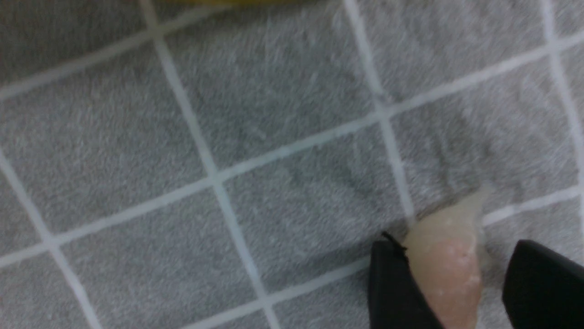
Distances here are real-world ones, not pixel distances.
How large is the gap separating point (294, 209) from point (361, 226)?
21 mm

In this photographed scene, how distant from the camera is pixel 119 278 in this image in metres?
0.123

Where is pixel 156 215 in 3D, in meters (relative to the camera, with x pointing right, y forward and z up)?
(-0.040, 0.120, -0.013)

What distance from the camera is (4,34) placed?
10.8 cm

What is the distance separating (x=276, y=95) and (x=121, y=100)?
0.140 ft

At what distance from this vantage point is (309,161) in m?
0.119

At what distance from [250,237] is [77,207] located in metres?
0.050

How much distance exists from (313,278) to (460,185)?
0.170 feet

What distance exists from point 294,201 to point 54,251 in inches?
2.79

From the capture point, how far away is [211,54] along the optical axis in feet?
0.370

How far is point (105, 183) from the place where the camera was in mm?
117

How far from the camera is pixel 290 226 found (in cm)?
12.4

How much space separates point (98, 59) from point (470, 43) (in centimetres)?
10.0

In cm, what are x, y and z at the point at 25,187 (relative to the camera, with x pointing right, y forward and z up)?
(-7.5, 11.5, -0.5)

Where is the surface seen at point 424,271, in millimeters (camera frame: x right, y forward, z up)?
(34, 109, -27)

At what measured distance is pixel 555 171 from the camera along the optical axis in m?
0.117

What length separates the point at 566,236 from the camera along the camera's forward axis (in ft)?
0.399

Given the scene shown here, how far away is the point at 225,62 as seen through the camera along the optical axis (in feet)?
0.373
